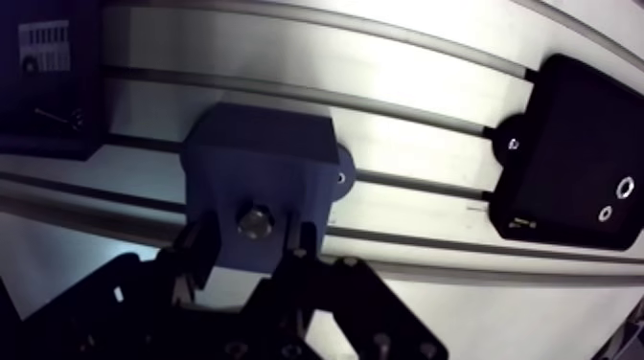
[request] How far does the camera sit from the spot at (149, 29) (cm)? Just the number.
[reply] 19.8
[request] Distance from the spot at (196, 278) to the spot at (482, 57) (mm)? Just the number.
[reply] 219
